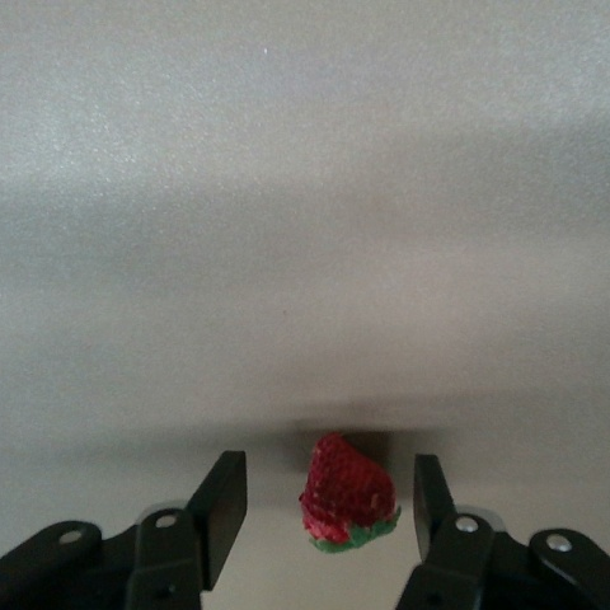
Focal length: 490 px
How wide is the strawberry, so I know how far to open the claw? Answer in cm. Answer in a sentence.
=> It's about 2.8 cm across.
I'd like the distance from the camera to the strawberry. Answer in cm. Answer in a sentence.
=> It's 15.1 cm away.
